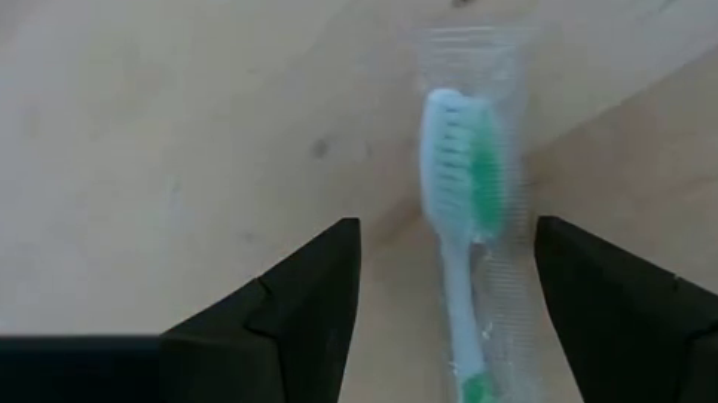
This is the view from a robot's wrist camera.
How far in front of the tool tip does the green-white toothbrush @ <461, 143> sit along the approach axis, ignoring sideways offset? No need to be exact.
Answer:
0.01 meters
Please state the horizontal and vertical adjustment that aligns the gripper's axis with the green-white toothbrush @ <461, 143>. No need to be exact.
Answer:
Right: 0.00 meters, up: 0.02 meters
